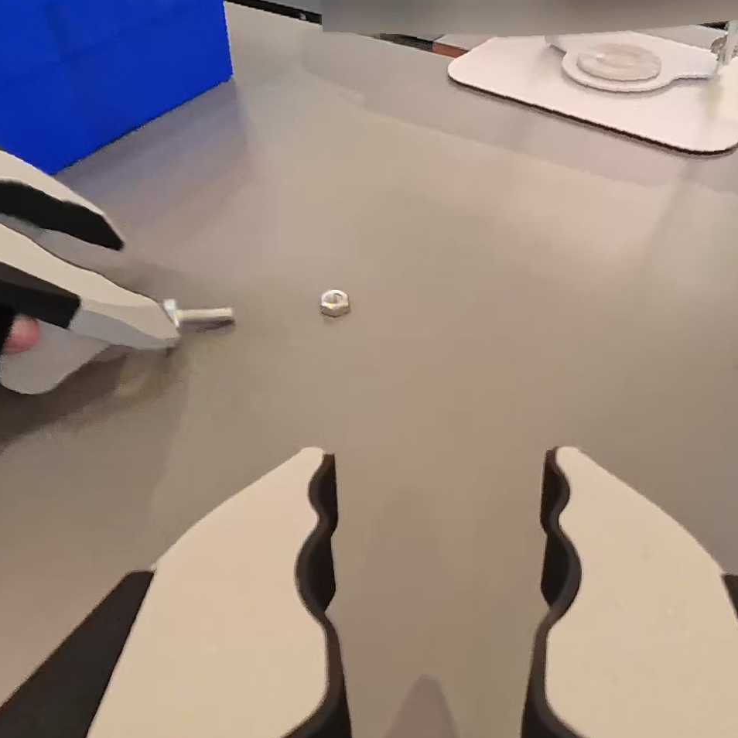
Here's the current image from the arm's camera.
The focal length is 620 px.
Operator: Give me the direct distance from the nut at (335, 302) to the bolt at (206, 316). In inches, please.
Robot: 2.4 inches
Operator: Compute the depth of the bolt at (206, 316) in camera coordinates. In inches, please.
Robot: 12.6 inches
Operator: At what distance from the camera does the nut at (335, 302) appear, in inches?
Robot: 13.0 inches
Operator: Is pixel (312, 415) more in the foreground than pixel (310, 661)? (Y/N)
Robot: N
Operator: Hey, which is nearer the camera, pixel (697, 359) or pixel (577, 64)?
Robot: pixel (697, 359)
